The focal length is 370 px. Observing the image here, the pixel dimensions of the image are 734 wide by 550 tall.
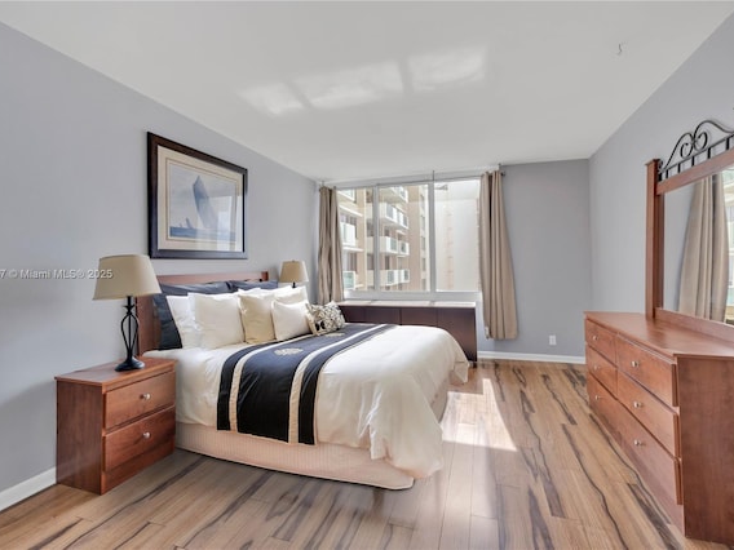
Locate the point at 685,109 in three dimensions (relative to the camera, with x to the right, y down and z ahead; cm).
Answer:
(204, -107, 239)

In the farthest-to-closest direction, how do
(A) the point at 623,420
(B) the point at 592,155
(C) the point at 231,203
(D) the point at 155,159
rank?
(B) the point at 592,155 → (C) the point at 231,203 → (D) the point at 155,159 → (A) the point at 623,420

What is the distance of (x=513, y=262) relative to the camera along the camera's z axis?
469 centimetres

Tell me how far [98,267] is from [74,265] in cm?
12

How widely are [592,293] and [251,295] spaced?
3.90 meters

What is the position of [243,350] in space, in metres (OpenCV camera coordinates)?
(-0.82, 0.50, 2.41)

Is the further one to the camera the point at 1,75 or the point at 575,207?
the point at 575,207

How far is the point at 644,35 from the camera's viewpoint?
6.87 feet

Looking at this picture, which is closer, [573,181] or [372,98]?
[372,98]

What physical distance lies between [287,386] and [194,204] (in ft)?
6.28

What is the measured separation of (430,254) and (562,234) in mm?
1628

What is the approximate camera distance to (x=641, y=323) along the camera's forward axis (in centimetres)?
246

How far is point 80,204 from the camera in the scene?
2.24m

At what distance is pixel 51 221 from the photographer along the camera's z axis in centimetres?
209

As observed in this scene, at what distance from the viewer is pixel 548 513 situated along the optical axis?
5.86 ft

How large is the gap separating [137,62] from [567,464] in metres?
3.60

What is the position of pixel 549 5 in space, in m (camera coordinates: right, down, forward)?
(0.90, -1.33, 1.83)

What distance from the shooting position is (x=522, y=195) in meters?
4.64

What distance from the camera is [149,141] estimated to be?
106 inches

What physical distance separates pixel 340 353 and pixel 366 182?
3596 millimetres

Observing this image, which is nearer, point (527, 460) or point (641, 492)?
point (641, 492)

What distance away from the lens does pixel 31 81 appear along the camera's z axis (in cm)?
200

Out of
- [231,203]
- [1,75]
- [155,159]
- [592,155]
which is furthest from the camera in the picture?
[592,155]
